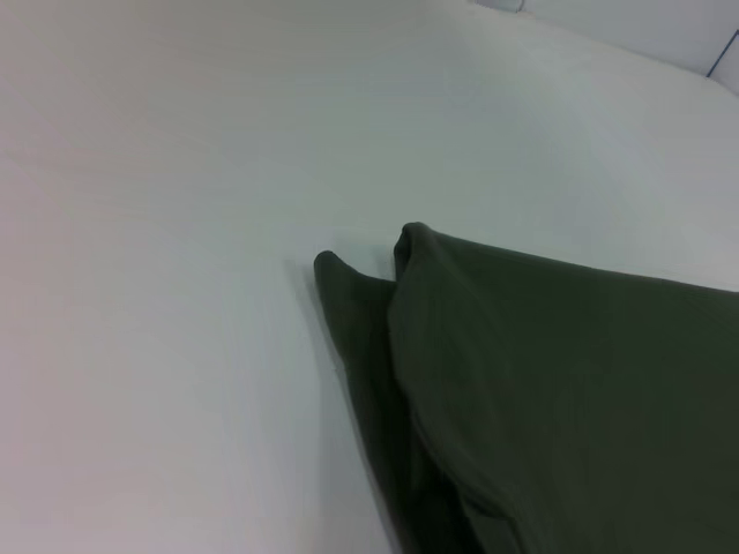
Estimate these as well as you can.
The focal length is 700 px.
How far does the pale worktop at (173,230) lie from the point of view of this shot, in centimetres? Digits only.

32.6

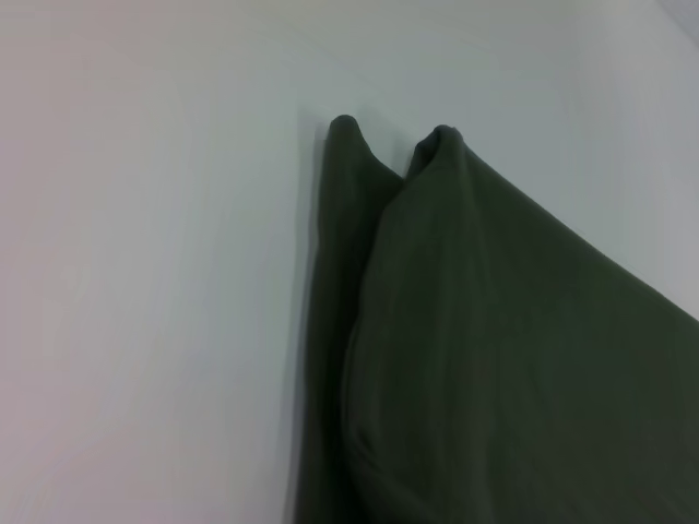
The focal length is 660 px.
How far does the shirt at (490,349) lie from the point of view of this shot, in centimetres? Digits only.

27.6

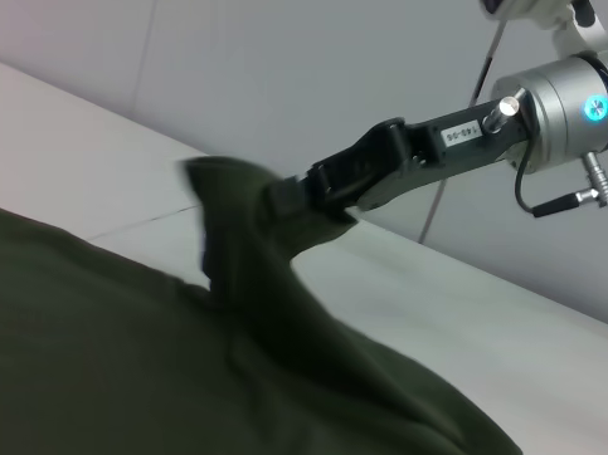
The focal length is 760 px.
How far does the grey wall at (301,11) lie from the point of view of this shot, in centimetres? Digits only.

82.1

